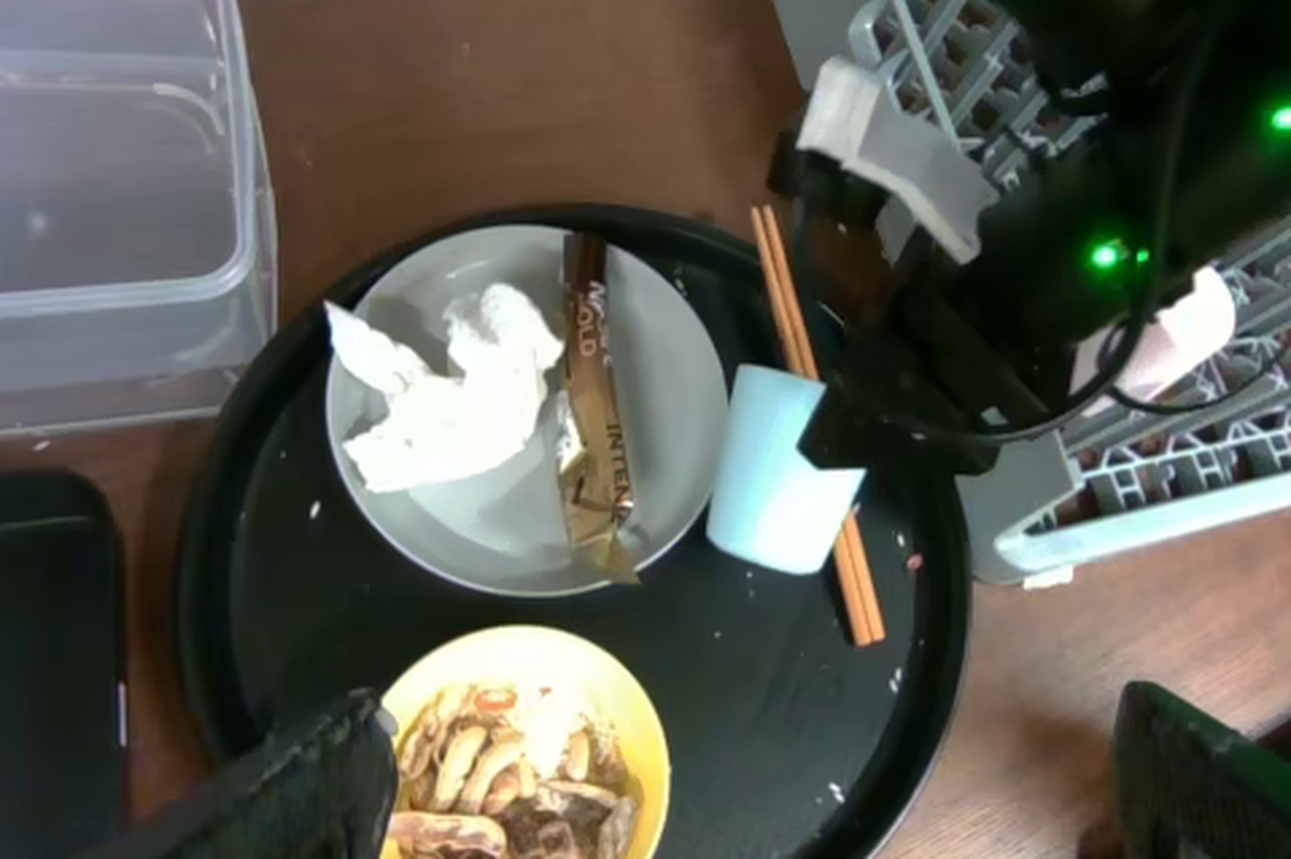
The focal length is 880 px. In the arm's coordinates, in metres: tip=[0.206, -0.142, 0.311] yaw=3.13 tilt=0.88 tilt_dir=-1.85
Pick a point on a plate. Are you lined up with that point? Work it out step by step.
Plate: pixel (478, 529)
Spot straight below the gripper: (532, 760)
Offset right in the picture ≈ -0.033 m
Offset up in the picture ≈ 0.101 m
Picture right, in the arm's axes = (cos(yaw), sin(yaw)) = (cos(3.13), sin(3.13)) = (-1.000, 0.012)
Picture up, in the arm's axes = (-sin(yaw), cos(yaw)) = (-0.012, -1.000)
Move = offset right × picture right + offset up × picture up = -0.033 × (-1.000, 0.012) + 0.101 × (-0.012, -1.000) = (0.032, -0.101) m
New position = tip + move = (0.206, -0.142) + (0.032, -0.101) = (0.238, -0.243) m
Distance to move = √(0.032² + (-0.101)²) = 0.106 m
Lined up (within 0.02 m)? 0.106 ≥ 0.02, so no
